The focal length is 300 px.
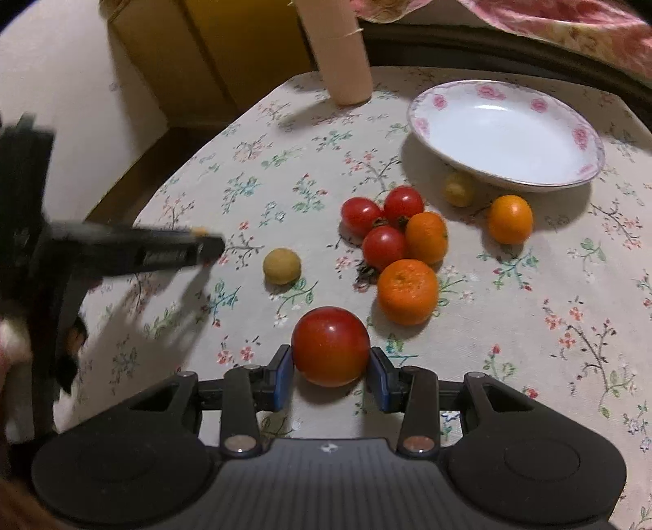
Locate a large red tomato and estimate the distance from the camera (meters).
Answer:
[331, 346], 0.125 meters

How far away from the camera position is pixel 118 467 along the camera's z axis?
1.56 inches

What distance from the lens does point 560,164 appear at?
0.625 ft

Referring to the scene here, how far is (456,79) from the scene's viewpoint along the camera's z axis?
289 mm

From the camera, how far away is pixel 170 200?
1.049 feet

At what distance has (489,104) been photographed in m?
0.25

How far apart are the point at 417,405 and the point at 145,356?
229 millimetres

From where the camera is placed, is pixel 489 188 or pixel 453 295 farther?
pixel 489 188

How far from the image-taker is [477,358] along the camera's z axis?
152 millimetres

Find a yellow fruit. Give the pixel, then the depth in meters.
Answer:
(459, 188), 0.190 meters

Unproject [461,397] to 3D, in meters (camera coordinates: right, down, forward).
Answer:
(0.042, 0.036, 0.085)

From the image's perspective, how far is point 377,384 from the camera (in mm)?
109

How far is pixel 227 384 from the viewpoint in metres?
0.08

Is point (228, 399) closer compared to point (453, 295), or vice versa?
point (228, 399)

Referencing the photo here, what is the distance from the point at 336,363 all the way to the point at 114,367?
22.5 centimetres

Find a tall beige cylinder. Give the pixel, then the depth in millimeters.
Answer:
(342,53), 267 millimeters

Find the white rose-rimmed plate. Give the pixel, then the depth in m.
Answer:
(505,130), 0.230 m

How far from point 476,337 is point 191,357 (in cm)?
19.4

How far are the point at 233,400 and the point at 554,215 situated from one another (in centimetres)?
23.8

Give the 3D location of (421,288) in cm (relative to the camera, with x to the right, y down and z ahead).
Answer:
(4.9, 0.3, 15.7)

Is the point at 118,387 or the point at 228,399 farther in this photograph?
the point at 118,387
